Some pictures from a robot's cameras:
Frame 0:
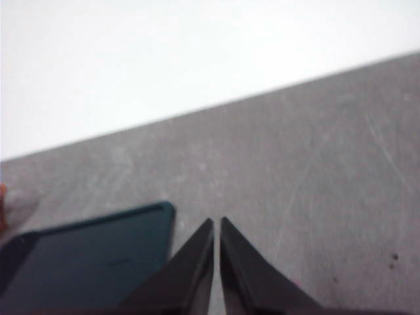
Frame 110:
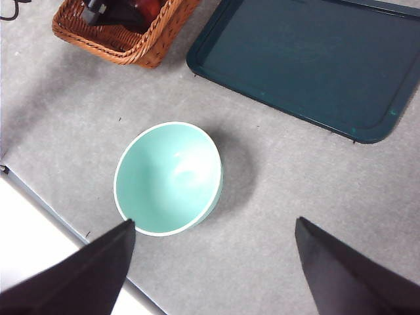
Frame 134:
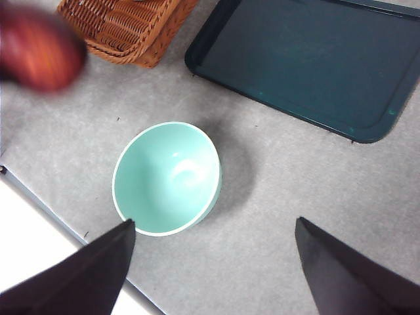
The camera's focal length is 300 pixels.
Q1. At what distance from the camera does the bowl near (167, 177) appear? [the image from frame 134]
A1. About 34.0 centimeters

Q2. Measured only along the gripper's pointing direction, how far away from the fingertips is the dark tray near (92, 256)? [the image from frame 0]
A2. About 20.5 centimeters

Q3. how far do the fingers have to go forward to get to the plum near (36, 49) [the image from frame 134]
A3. About 7.2 centimeters

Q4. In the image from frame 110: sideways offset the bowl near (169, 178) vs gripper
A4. Left 5.4 centimeters

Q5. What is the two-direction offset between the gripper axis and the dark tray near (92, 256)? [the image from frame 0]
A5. Left 15.8 centimeters, then down 18.5 centimeters

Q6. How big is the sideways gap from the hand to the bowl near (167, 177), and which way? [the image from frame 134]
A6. Left 5.5 centimeters

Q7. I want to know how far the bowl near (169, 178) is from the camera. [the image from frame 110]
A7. About 34.1 centimeters

